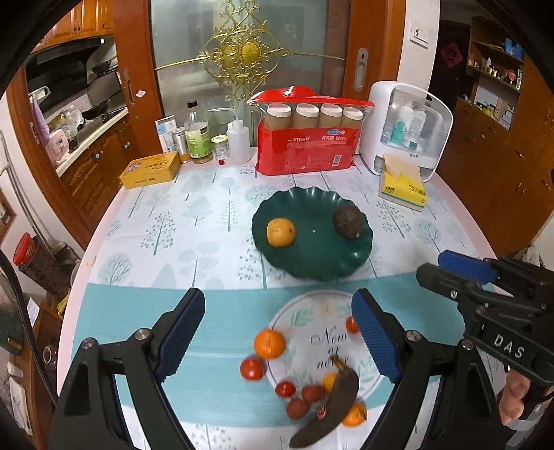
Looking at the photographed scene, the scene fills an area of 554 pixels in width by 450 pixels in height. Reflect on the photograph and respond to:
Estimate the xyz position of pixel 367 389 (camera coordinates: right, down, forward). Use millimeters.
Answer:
(139, 234, 238)

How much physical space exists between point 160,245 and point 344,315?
1.262 ft

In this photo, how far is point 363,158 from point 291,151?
0.903 feet

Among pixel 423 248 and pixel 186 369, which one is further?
pixel 423 248

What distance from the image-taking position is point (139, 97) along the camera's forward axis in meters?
0.48

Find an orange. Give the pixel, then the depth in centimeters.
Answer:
[280,232], 37.3 centimeters

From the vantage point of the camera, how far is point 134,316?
30.2cm

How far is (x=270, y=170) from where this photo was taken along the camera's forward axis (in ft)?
1.79

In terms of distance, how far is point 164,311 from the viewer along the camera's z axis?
31.7 cm

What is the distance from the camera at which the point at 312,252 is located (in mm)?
397

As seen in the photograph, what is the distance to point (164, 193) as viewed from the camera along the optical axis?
52.1cm

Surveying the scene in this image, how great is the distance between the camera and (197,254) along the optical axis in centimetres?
39.6

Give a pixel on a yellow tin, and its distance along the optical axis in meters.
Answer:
[150, 170], 0.520 meters

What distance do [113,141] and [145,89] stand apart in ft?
4.03

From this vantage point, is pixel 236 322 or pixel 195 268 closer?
pixel 236 322

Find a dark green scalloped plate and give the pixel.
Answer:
(313, 260)

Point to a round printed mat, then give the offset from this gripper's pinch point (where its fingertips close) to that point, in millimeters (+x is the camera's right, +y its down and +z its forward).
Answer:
(325, 339), offset (78, 128, 166)

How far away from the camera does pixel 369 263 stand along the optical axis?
388mm

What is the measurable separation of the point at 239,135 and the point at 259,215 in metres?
0.27

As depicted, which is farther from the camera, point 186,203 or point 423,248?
point 186,203

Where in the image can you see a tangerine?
(269,343)

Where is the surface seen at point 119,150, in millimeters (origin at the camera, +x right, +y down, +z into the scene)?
(-1322, -713, 1337)

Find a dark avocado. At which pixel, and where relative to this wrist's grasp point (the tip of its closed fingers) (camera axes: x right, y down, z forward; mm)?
(348, 221), offset (138, -60, 259)
